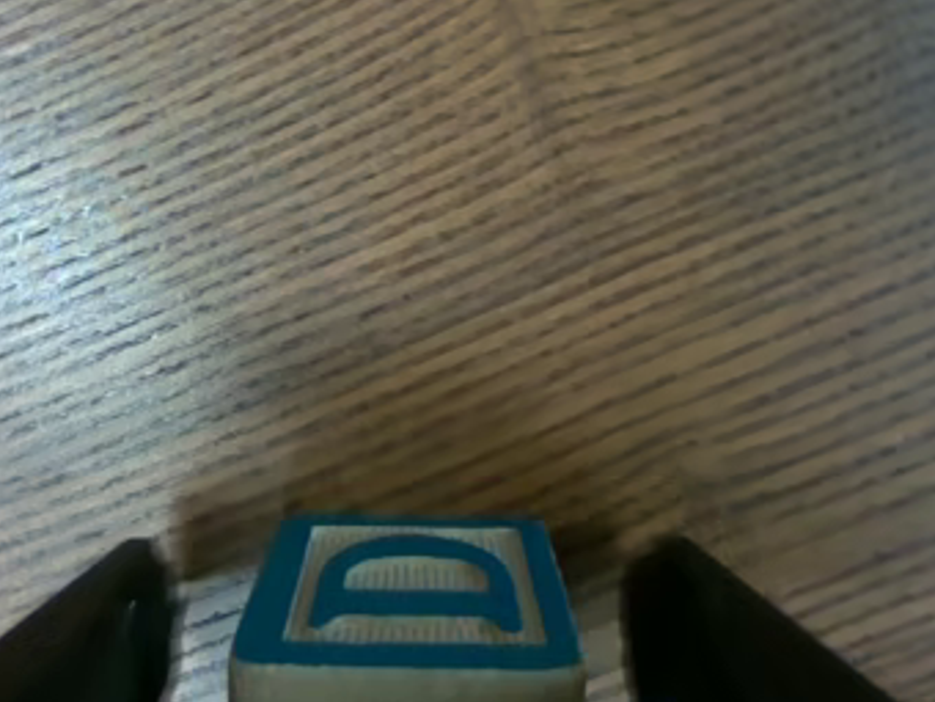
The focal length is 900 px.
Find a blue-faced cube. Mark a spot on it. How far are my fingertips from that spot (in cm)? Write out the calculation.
Where the fingertips would meet: pixel (404, 585), depth: about 9.5 cm
Blue-faced cube: pixel (408, 664), depth: about 6.8 cm
Ahead = object depth - fingertip depth = 6.8 - 9.5 = -2.7 cm
Right of the fingertips: about 0.1 cm
Down from the fingertips: about -0.3 cm
Total distance = sqrt(ahead^2 + right^2 + down^2) = sqrt((-2.7)^2 + 0.1^2 + (-0.3)^2) = 2.7 cm
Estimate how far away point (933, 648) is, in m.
0.10
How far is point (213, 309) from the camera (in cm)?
9.9
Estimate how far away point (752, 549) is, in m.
0.10
